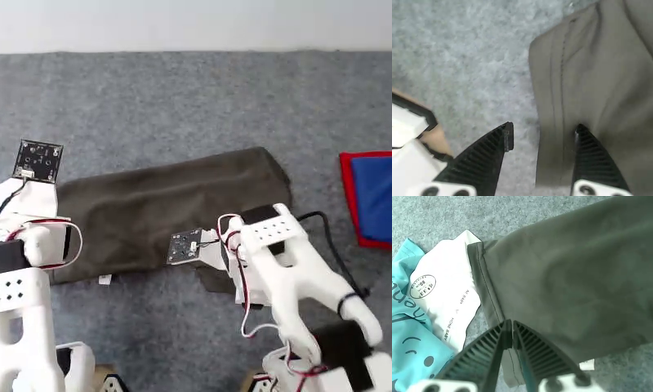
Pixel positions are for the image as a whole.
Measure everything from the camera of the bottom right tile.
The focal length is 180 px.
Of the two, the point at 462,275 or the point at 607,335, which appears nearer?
the point at 607,335

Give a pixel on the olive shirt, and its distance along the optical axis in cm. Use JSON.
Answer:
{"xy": [567, 277], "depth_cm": 20.1}

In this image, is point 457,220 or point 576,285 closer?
point 576,285

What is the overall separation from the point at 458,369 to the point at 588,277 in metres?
0.161

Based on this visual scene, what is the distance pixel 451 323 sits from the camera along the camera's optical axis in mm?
219

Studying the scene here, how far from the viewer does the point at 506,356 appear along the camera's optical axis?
193mm

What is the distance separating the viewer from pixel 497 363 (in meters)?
0.100

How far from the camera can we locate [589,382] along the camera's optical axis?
75 mm

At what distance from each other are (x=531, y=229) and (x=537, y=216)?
1.9 cm

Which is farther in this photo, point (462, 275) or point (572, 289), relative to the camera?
point (462, 275)

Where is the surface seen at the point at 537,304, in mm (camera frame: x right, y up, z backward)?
(17, -11, -205)

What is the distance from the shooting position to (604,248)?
19.9 cm

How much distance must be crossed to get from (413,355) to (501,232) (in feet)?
0.548

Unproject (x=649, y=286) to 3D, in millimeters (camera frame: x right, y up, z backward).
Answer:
(132, 9, -192)

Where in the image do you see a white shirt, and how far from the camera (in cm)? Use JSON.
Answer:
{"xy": [445, 290], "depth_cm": 21.9}

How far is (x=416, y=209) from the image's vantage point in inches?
9.64

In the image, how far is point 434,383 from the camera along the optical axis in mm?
73

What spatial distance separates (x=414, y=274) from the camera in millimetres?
220

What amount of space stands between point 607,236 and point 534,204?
0.301ft
